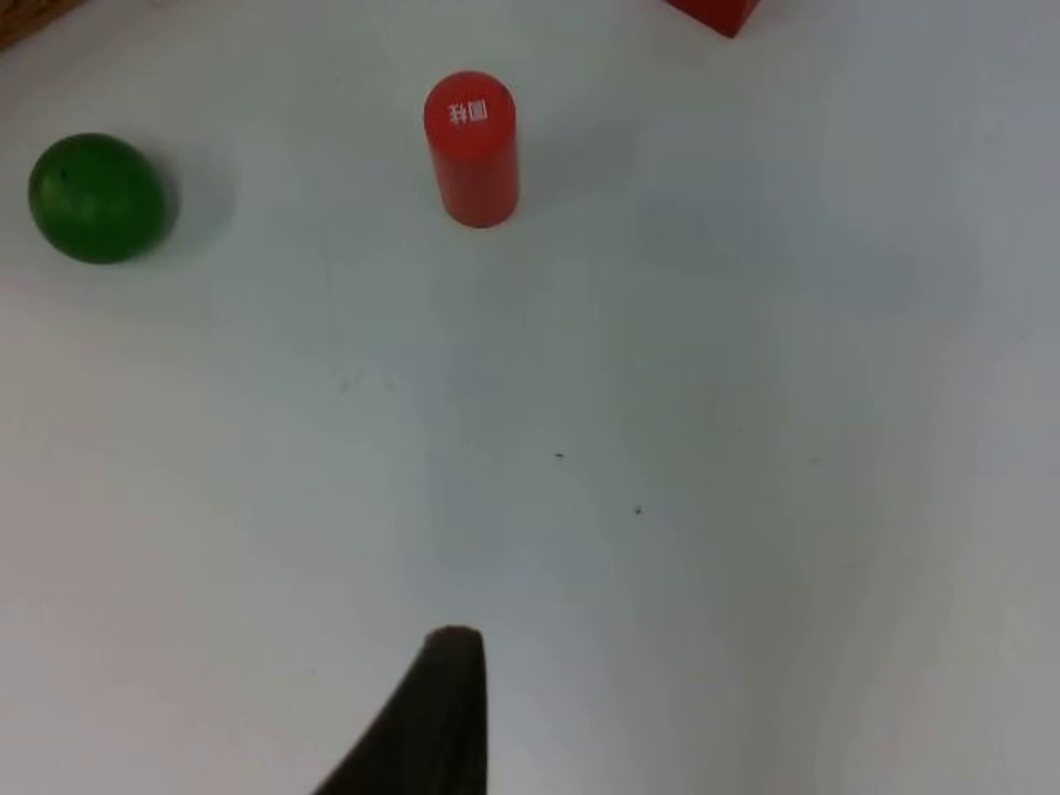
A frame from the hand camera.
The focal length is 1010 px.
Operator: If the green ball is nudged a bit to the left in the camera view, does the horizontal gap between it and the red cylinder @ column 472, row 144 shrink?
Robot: No
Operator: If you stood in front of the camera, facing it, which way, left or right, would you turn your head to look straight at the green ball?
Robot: Right
